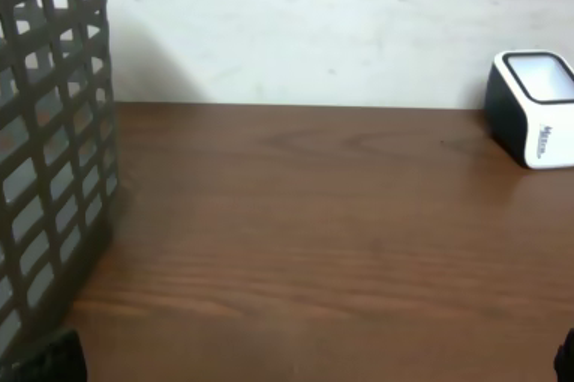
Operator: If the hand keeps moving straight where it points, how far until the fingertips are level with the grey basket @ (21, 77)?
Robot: Around 16.3 centimeters.
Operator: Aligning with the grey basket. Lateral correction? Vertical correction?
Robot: 14.3 centimeters to the left and 1.6 centimeters up.
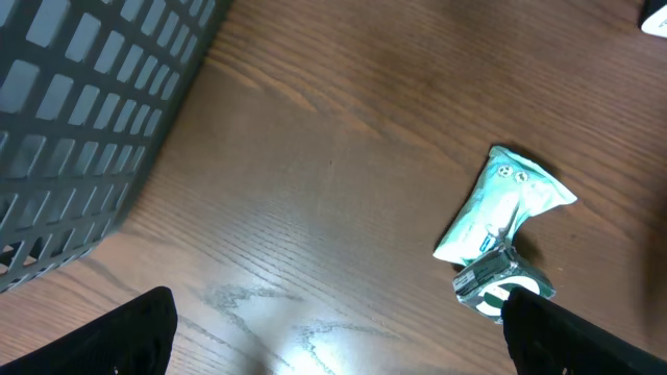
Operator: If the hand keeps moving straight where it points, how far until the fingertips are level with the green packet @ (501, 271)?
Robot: Around 15.8 centimeters.
